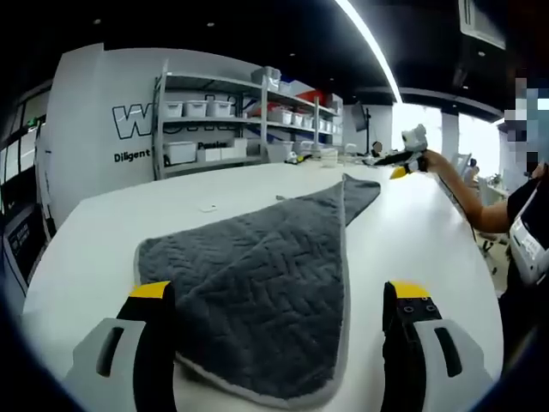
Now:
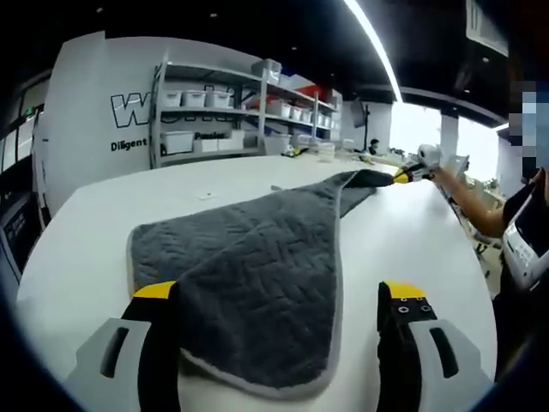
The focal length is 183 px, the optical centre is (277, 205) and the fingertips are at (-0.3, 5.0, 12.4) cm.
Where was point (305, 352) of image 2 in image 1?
[311, 363]
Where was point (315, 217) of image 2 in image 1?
[319, 228]
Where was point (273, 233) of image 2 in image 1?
[278, 246]
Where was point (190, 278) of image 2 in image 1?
[198, 294]
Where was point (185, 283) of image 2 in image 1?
[193, 300]
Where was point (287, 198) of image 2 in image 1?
[292, 209]
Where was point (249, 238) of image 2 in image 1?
[255, 252]
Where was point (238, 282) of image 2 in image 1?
[245, 297]
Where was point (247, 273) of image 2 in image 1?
[254, 288]
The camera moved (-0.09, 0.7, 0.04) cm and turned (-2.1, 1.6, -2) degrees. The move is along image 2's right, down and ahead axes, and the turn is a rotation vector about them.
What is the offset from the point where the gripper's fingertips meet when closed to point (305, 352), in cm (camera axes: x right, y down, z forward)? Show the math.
In image 1: (311, 363)
Lens distortion: too large to triangulate
Estimated depth ≈ 9.6 cm
Right of the camera ≈ 1.9 cm
Down from the camera ≈ 10.2 cm
Offset = (right, down, depth) − fingertips = (1.9, 10.2, 9.6) − (-0.3, 5.0, 12.4) = (2.2, 5.2, -2.8) cm
Between the fingers? no
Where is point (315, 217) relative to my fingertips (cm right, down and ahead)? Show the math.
In image 1: (319, 228)
Lens distortion: small
With the camera's turn undone = (319, 228) rotated by (2.1, -1.6, 2) degrees = (313, 222)
Parallax in y = 222 − 217 = 5 px, too small to triangulate
Estimated depth ≈ 29.2 cm
Right of the camera = (x − centre x) × depth / focal length = (315 − 277) × 29.2 / 183 = 6.1 cm
Down from the camera = (y − centre y) × depth / focal length = (217 − 205) × 29.2 / 183 = 1.9 cm
Offset = (right, down, depth) − fingertips = (6.1, 1.9, 29.2) − (-0.3, 5.0, 12.4) = (6.4, -3.1, 16.8) cm
Between the fingers? no
